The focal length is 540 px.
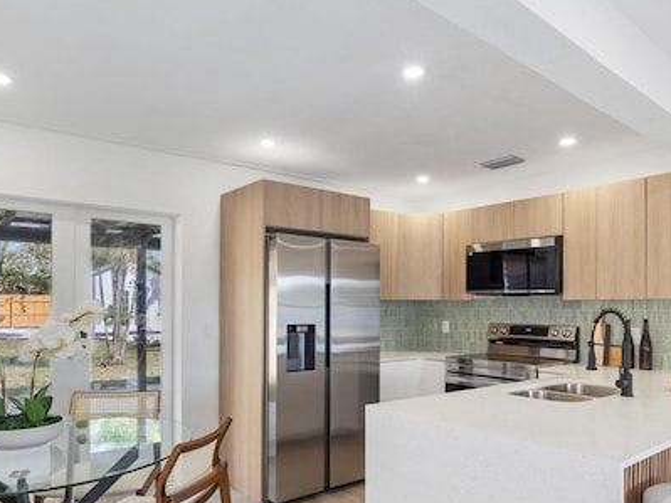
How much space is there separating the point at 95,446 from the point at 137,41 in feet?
5.59

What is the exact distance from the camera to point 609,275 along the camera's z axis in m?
3.75

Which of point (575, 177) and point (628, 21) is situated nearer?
point (628, 21)

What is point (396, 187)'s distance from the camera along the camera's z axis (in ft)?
16.3

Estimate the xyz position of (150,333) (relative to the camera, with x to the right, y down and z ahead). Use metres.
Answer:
(-1.34, 0.60, 3.83)

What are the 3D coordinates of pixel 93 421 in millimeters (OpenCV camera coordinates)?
(-1205, 847, 2589)

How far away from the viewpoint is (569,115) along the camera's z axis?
3134 millimetres

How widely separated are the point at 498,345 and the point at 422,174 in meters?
1.64

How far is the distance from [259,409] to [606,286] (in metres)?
2.54

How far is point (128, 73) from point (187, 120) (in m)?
0.66

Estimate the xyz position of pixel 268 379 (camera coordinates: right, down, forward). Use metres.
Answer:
(-0.45, 0.86, 3.50)

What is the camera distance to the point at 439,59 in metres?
2.43

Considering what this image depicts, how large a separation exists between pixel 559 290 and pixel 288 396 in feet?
7.16

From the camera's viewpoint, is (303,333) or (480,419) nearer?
(480,419)

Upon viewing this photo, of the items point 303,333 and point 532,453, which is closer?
point 532,453

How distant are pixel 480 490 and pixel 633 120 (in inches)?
70.5

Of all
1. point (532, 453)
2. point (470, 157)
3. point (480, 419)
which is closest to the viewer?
point (532, 453)

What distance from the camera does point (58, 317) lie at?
345 cm

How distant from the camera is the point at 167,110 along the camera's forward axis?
10.1 ft

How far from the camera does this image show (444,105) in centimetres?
296

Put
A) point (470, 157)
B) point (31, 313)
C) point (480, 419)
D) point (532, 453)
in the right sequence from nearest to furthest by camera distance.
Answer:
point (532, 453) → point (480, 419) → point (31, 313) → point (470, 157)

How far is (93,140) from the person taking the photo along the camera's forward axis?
356cm

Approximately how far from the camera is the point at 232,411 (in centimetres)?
377
